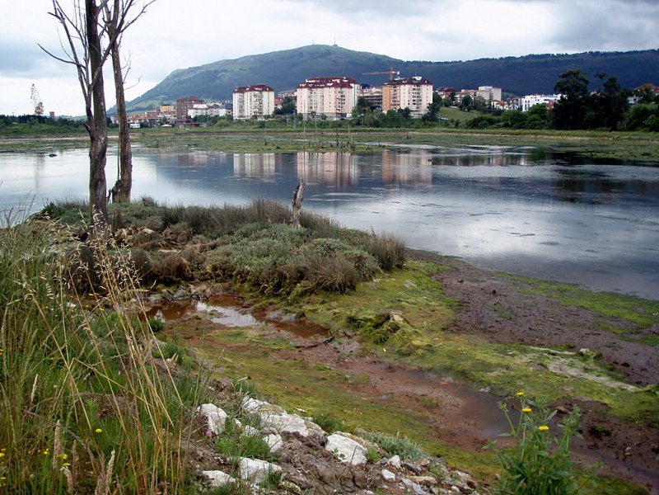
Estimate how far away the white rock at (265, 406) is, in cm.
494.9
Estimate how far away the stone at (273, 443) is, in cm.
417.2
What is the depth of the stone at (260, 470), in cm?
359.6
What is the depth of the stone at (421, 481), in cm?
432.8
